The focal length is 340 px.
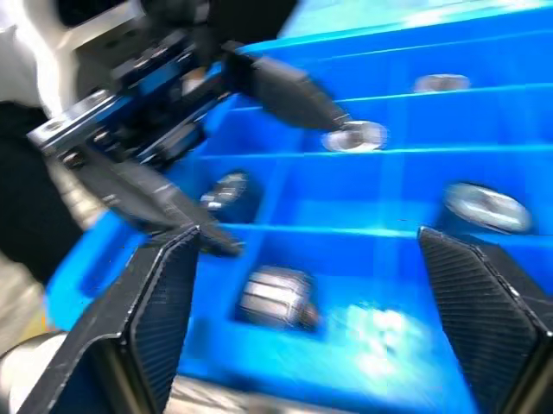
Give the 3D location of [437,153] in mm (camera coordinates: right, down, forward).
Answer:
(74, -24, 149)

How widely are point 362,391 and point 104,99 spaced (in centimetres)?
13.0

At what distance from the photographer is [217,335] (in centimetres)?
10.7

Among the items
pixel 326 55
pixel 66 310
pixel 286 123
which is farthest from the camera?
pixel 326 55

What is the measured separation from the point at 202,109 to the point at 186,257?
105mm

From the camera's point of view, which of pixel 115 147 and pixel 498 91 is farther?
pixel 498 91

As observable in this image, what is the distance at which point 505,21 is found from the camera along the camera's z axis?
184 mm

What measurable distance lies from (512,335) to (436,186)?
10.4 cm

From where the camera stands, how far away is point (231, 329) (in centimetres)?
10.8

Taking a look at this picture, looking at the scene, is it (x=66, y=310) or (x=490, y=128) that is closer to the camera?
(x=66, y=310)

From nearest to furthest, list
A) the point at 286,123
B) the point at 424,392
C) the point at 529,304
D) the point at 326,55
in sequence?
the point at 529,304 < the point at 424,392 < the point at 286,123 < the point at 326,55

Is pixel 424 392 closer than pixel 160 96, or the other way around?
pixel 424 392

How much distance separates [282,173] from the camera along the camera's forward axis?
180mm

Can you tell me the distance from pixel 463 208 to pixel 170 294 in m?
0.119

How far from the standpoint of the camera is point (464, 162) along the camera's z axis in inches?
5.80

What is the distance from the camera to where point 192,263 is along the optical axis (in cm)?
9.1

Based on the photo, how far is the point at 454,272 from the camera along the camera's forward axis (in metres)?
0.083

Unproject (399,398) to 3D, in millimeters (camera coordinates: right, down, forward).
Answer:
(32, 48, 85)

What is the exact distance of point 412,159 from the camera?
154 millimetres

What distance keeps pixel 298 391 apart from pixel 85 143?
0.111 m

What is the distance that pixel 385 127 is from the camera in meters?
0.187

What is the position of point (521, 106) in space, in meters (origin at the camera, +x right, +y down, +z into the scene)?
(0.121, -0.050, 0.162)

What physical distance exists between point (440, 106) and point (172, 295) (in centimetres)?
16.6
